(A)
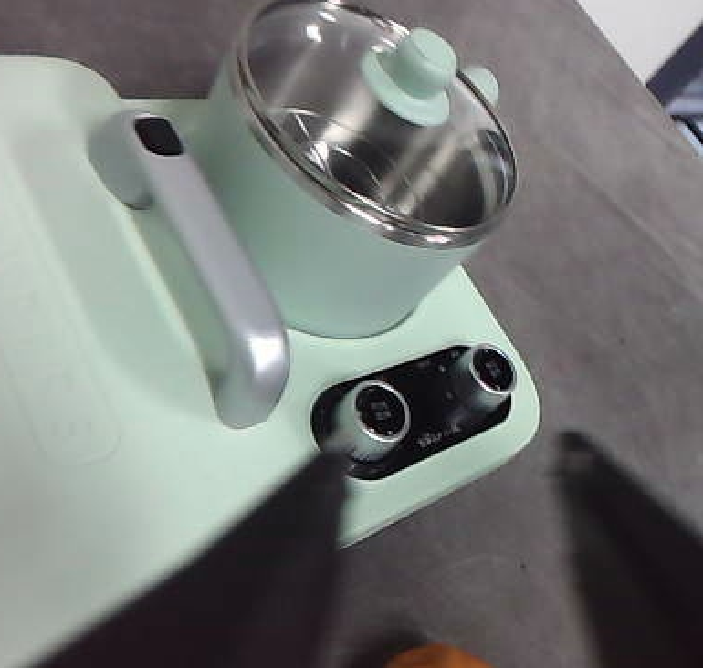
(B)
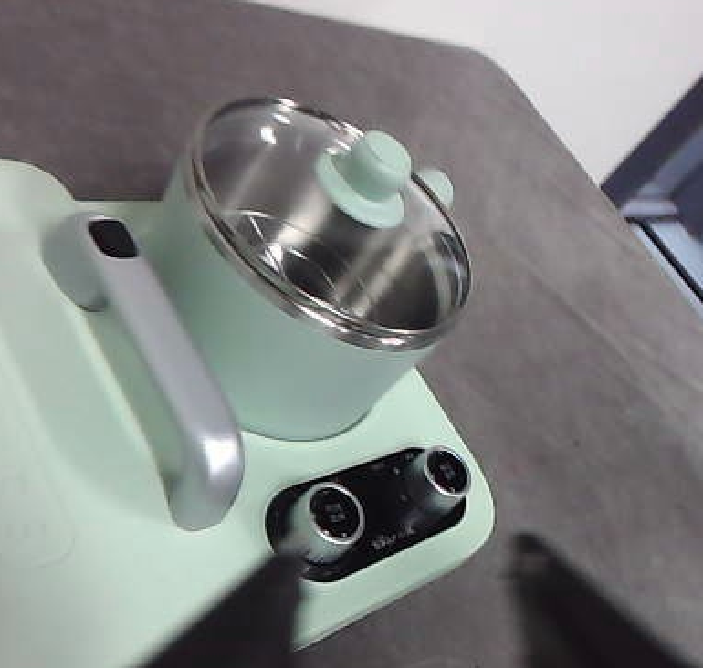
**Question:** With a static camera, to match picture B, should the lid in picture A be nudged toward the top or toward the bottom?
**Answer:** toward the bottom

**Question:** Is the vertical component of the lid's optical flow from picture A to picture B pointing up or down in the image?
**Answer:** down

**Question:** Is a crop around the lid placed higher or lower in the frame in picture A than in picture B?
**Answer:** higher

